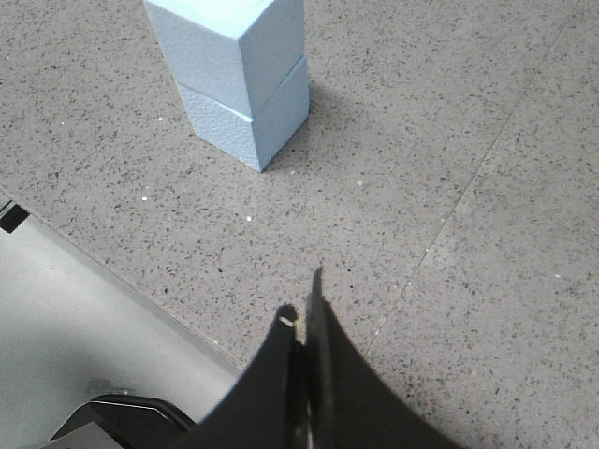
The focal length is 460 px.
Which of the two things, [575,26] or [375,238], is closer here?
[375,238]

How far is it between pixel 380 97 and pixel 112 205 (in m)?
0.208

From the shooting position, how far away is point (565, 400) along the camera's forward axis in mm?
253

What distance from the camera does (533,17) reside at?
1.250ft

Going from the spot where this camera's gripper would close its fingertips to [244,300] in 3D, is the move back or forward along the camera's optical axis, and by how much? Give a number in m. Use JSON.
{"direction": "forward", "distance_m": 0.166}

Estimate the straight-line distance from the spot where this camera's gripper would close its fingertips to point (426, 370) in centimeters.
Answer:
17.1

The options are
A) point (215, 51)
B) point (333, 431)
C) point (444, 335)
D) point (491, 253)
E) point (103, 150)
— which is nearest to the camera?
point (333, 431)

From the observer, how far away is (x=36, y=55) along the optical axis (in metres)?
0.375

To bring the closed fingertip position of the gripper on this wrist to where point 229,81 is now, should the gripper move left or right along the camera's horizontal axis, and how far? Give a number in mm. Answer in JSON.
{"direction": "left", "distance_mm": 39}

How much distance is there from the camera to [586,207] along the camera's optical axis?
304 mm

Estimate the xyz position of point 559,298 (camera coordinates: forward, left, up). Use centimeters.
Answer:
(27.8, -15.7, -5.1)

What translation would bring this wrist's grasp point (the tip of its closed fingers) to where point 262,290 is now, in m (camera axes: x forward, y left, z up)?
(0.168, 0.024, -0.016)

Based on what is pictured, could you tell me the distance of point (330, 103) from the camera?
347 mm

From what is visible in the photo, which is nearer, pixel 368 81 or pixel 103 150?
pixel 103 150

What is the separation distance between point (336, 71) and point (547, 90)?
0.517ft

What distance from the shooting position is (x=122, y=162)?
32.8cm

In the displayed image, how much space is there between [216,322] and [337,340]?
0.646ft

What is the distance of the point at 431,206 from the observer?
1.007 ft

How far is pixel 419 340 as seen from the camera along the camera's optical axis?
0.884 feet

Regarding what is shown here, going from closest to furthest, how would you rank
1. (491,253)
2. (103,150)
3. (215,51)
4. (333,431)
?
(333,431)
(215,51)
(491,253)
(103,150)

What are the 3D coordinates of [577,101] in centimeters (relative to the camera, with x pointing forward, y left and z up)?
(34.2, -20.6, 8.3)

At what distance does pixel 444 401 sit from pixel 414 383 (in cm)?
1.8

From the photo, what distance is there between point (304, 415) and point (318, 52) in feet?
1.060

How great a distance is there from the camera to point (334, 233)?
300 mm

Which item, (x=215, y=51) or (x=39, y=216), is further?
(x=39, y=216)

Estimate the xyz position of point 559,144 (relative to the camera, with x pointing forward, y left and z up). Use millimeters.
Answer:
(326, -184, 49)

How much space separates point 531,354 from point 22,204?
33.4cm
